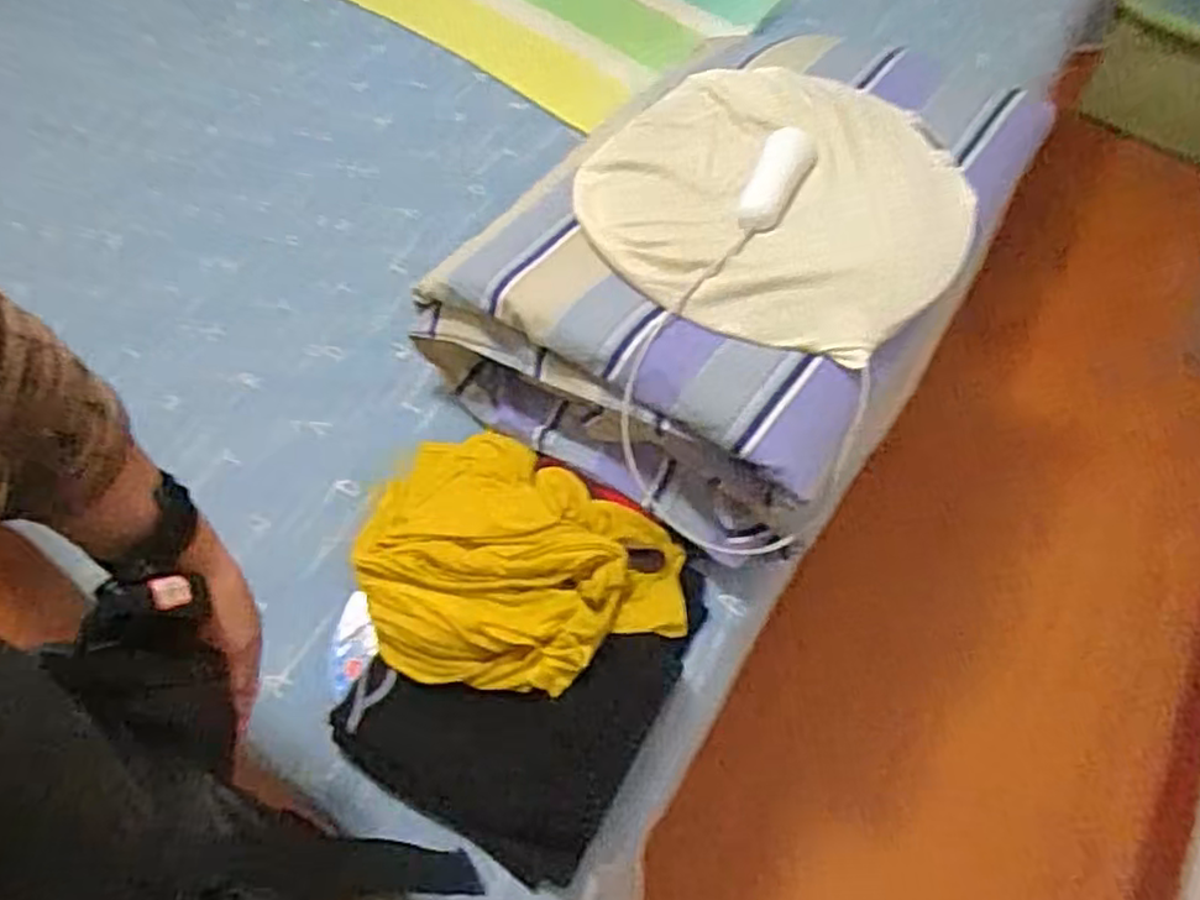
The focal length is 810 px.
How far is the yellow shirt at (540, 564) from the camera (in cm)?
77.6
